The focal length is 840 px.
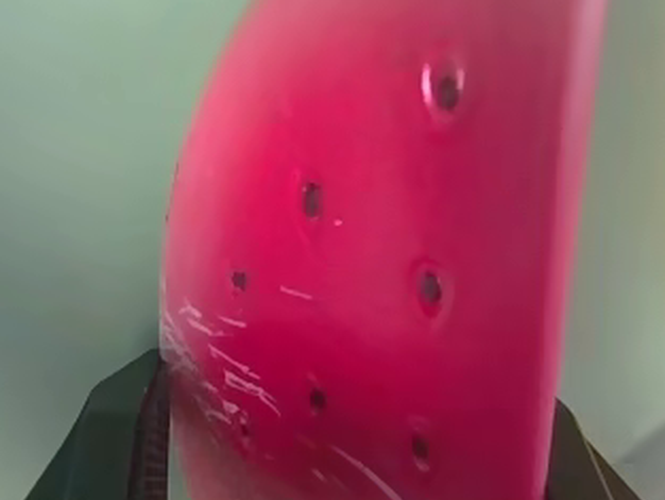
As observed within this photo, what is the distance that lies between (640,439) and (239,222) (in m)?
0.11

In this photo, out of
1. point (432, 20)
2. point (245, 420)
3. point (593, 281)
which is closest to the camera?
point (432, 20)

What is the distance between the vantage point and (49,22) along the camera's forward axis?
0.12m

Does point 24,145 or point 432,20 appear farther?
point 24,145

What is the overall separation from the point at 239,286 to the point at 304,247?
0.01 metres

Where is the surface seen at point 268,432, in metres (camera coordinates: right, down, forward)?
(-0.008, 0.022, 0.101)

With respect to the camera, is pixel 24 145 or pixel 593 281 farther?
pixel 593 281

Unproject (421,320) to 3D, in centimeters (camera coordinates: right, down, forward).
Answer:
(0.8, 0.7, 8.2)

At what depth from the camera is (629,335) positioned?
0.16 m

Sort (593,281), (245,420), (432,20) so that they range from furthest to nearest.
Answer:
(593,281) → (245,420) → (432,20)

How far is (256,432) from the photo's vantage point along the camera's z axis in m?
0.10

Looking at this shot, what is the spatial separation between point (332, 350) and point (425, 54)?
32mm

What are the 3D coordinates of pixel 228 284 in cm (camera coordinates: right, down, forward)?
(-1.3, 0.4, 10.1)

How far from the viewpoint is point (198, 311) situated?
10.7 cm

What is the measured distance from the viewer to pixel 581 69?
0.233 feet

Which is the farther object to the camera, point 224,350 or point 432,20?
point 224,350

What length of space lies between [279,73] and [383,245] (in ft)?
0.07

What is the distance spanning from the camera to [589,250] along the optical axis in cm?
15.5

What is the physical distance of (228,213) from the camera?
99 mm

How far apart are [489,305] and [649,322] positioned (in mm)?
96

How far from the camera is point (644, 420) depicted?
0.17 meters

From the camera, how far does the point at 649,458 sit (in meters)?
0.17
